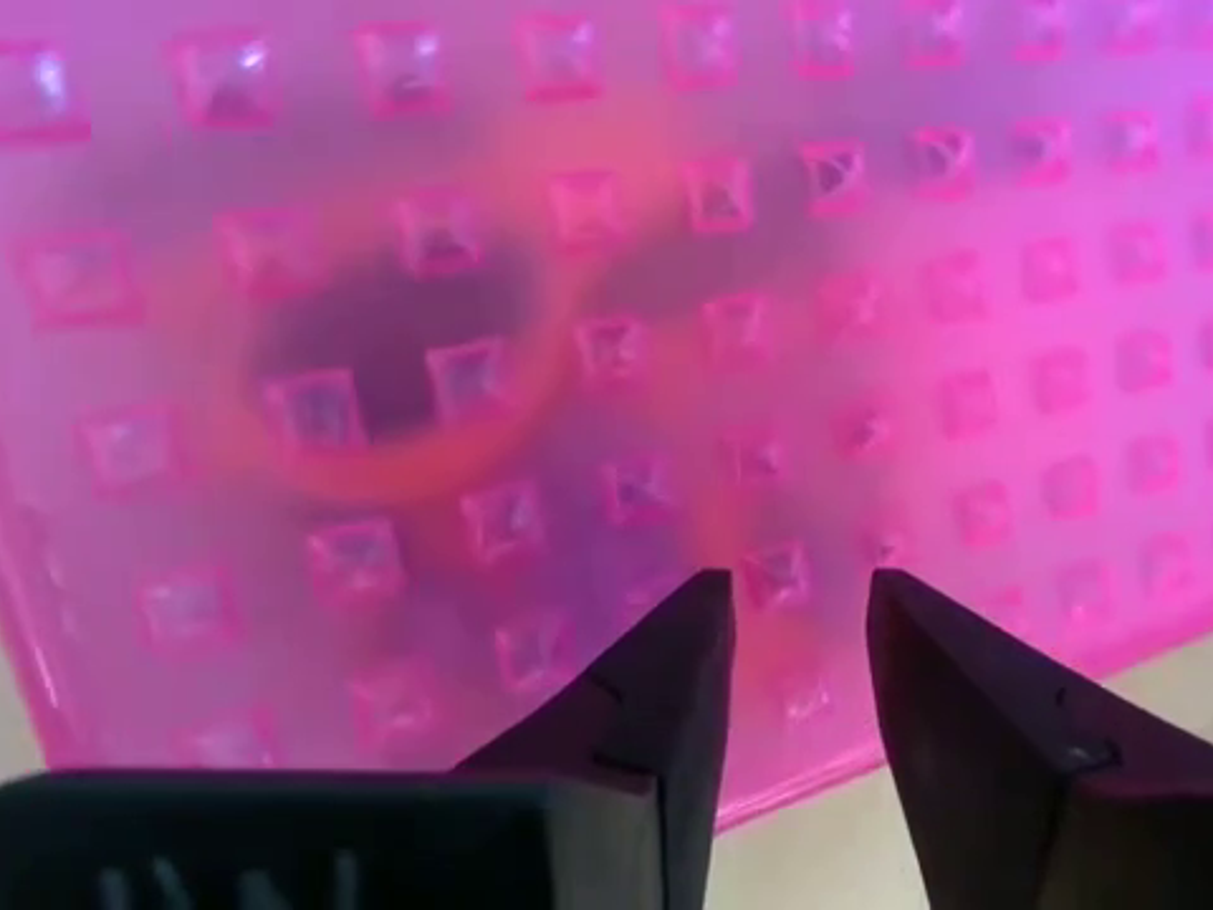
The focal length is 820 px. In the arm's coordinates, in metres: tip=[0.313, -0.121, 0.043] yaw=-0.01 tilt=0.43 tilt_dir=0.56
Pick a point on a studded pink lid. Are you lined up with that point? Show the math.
Studded pink lid: at (650, 332)
Going straight down, the gripper lands at: (734, 576)
Gap right in the image ≈ -0.011 m
Gap up in the image ≈ 0.036 m
Image right, in the arm's axes = (cos(yaw), sin(yaw)) = (cos(-0.01), sin(-0.01)) = (1.000, -0.010)
Image up, in the arm's axes = (-sin(yaw), cos(yaw)) = (0.010, 1.000)
Move = gap right × image right + gap up × image up = -0.011 × (1.000, -0.010) + 0.036 × (0.010, 1.000) = (-0.011, 0.036) m
Goal = tip + move = (0.313, -0.121) + (-0.011, 0.036) = (0.302, -0.085) m
Distance to move = √((-0.011)² + 0.036²) = 0.038 m
Lined up (within 0.02 m)? 0.038 ≥ 0.02, so no
